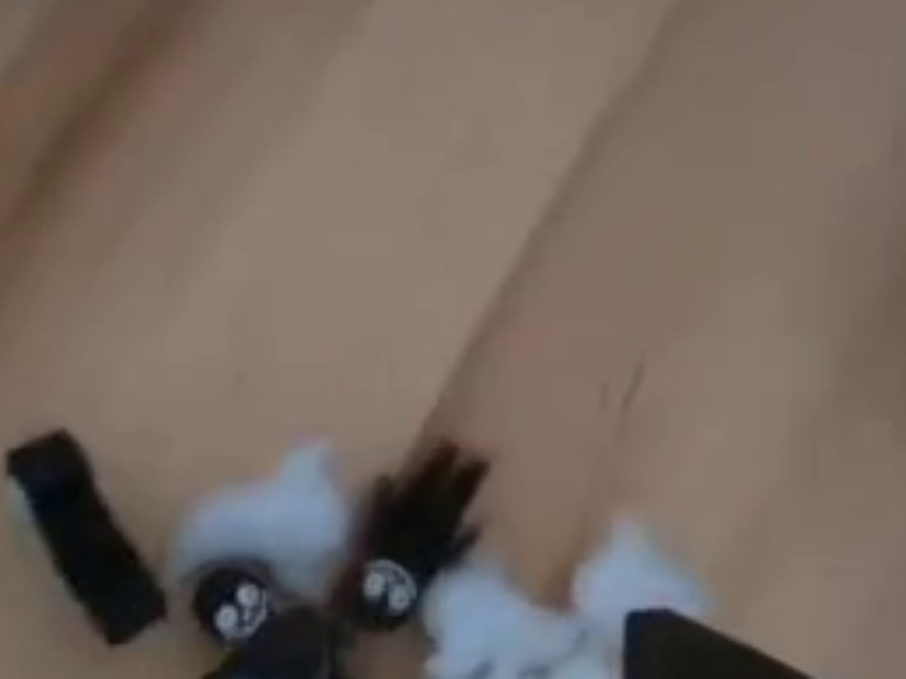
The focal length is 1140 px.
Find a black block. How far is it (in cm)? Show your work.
Pixel: (85, 533)
Edges: (28, 438), (139, 633)
Span in pixels = √((139 - 28)² + (633 - 438)²) = 224 px
Actual span ≈ 3.6 cm
Depth = focal length × actual span / span in pixels = 1140 × 3.6 / 224 = 18.3 cm
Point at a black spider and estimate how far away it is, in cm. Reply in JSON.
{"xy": [418, 505], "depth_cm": 19.2}
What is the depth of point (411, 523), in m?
0.191
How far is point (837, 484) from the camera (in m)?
0.223
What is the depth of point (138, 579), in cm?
17.8
